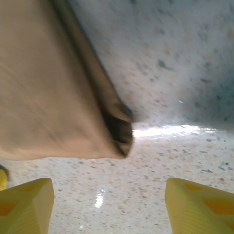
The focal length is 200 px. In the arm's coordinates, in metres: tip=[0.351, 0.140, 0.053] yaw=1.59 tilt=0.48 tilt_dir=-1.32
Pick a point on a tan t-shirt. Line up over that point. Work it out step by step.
Tan t-shirt: pixel (18, 81)
Going straight down, the gripper lands at: (130, 151)
Offset right in the picture: about -0.077 m
Offset up in the picture: about 0.028 m
Picture right, in the arm's axes = (cos(yaw), sin(yaw)) = (cos(1.59), sin(1.59)) = (-0.019, 1.000)
Picture up, in the arm's axes = (-sin(yaw), cos(yaw)) = (-1.000, -0.019)
Move = offset right * picture right + offset up * picture up = -0.077 * (-0.019, 1.000) + 0.028 * (-1.000, -0.019) = (-0.027, -0.078) m
Goal = tip + move = (0.351, 0.140) + (-0.027, -0.078) = (0.324, 0.062) m
Distance to move = sqrt((-0.027)^2 + (-0.078)^2) = 0.083 m
Lined up before moving (within 0.02 m)? 0.083 >= 0.02, so no
